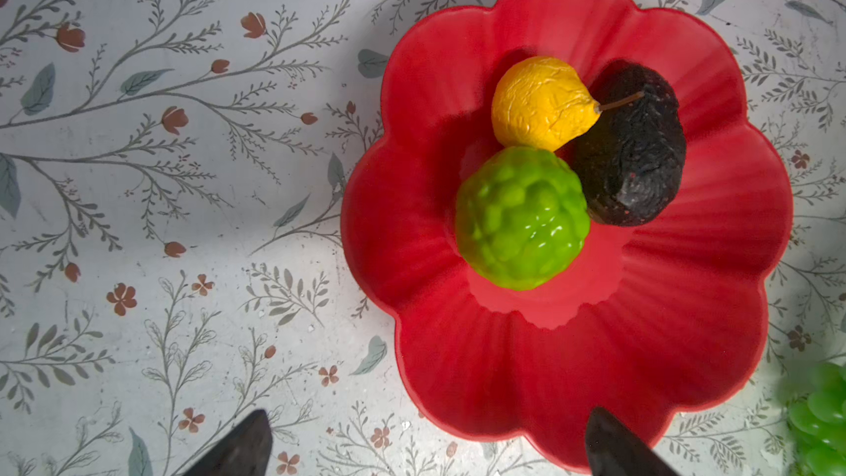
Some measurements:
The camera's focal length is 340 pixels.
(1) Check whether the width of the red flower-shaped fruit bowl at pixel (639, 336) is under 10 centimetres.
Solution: nope
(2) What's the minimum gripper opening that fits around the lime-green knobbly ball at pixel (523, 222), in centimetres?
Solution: about 7 centimetres
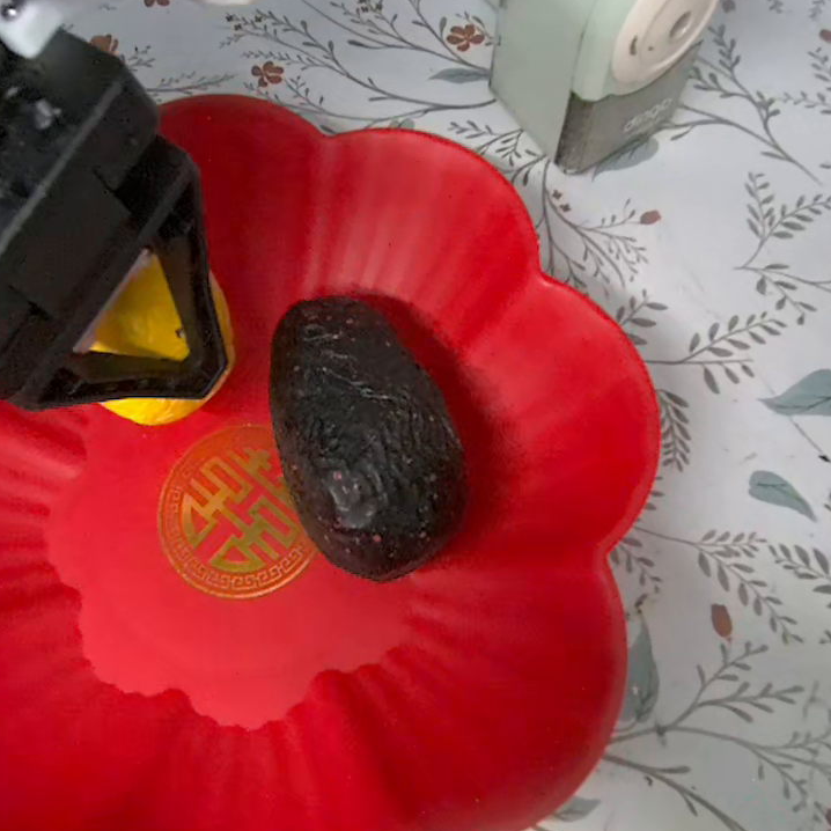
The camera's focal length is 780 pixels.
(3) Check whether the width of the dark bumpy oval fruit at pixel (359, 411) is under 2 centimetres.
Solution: nope
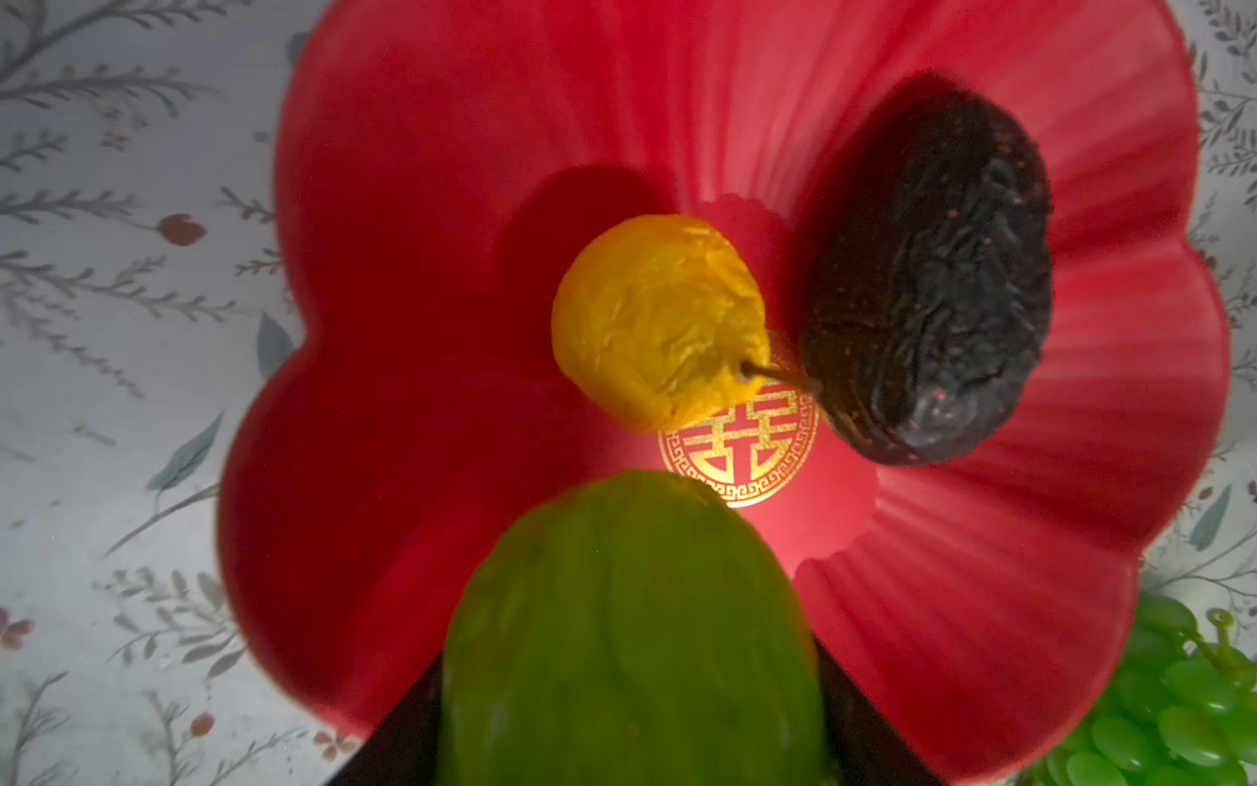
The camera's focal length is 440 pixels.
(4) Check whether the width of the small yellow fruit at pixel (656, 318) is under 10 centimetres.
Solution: yep
